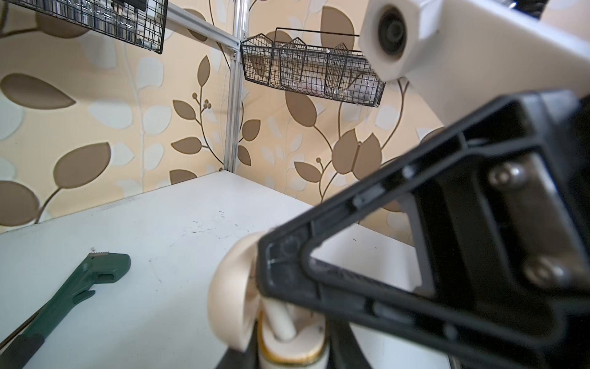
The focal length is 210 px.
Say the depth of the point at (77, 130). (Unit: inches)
16.4
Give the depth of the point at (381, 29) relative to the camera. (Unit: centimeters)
9.7
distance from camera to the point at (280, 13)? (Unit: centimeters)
63.8
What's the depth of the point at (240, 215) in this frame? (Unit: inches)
21.1
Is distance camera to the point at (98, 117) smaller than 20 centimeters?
no
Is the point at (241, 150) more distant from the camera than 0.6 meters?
yes
